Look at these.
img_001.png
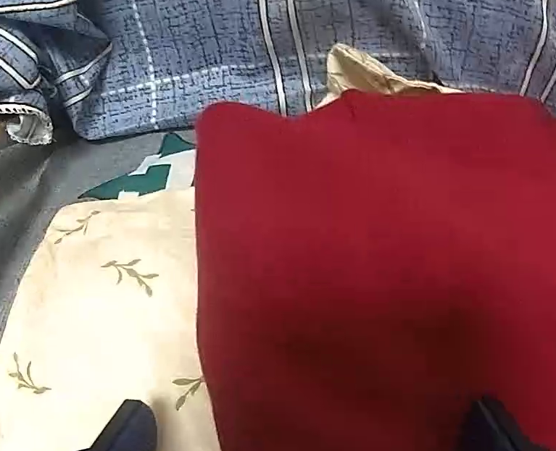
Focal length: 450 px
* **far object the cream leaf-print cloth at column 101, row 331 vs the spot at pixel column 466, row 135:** the spot at pixel column 466, row 135
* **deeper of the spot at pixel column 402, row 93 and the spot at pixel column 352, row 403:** the spot at pixel column 402, row 93
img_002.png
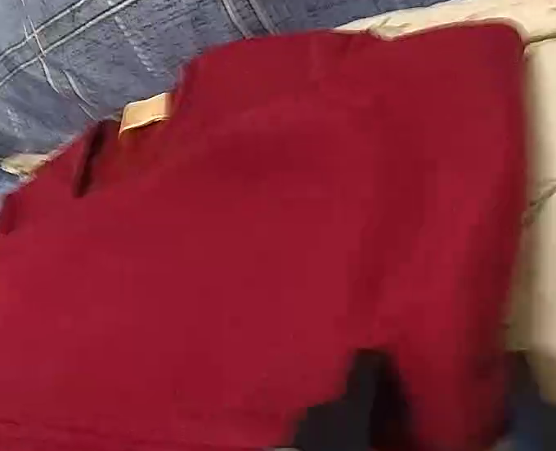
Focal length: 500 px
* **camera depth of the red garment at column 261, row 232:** 6.1 inches
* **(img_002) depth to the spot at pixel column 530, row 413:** 3.1 inches
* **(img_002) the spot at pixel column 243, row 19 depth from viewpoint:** 10.0 inches
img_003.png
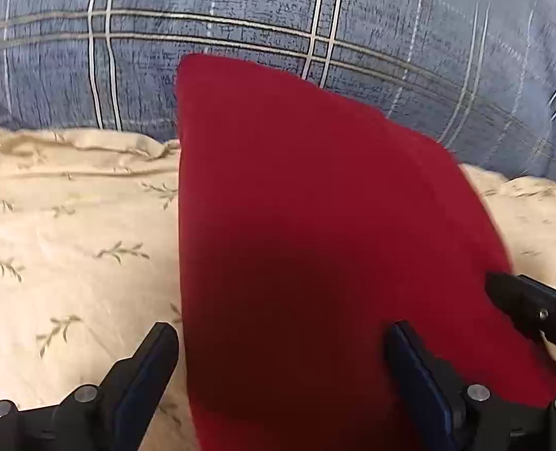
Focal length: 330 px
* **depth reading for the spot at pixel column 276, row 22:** 8.1 inches
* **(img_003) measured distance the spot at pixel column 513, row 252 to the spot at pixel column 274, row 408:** 8.4 inches
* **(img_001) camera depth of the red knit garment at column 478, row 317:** 4.2 inches
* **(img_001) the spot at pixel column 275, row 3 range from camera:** 8.1 inches
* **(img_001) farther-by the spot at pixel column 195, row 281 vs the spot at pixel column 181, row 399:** 1.2 inches
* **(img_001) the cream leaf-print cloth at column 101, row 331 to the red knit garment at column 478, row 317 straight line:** 4.8 inches
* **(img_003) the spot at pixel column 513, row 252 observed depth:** 7.9 inches
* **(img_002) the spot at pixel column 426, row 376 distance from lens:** 4.0 inches
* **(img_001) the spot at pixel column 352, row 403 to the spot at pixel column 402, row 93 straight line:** 6.4 inches
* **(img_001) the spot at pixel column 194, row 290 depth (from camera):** 5.9 inches
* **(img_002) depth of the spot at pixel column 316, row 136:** 6.4 inches
